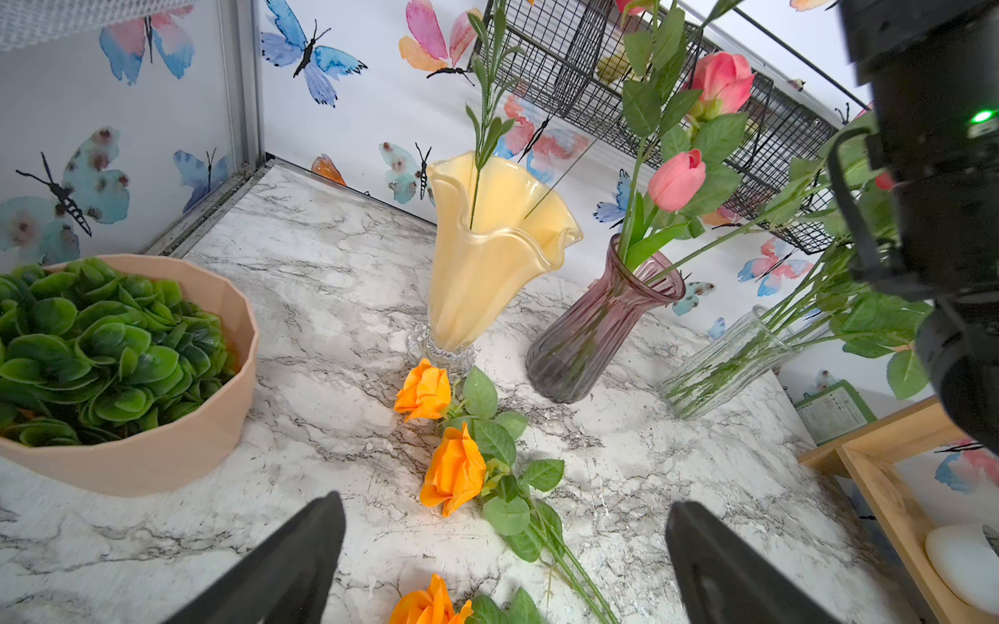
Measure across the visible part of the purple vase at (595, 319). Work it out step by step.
True span ≈ 22.1 cm
Edge pixels: (532, 383), (661, 254)
Span in the image = √((661 − 532)² + (383 − 254)²) = 182 px
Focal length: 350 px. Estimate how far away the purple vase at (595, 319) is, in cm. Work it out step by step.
Depth = focal length × true span ÷ span in the image = 350 × 22.1 ÷ 182 = 42.5 cm
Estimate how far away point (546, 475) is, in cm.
37.6
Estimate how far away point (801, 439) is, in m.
0.69
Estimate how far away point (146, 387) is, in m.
0.21
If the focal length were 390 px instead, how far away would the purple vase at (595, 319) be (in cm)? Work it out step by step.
Depth = focal length × true span ÷ span in the image = 390 × 22.1 ÷ 182 = 47.4 cm
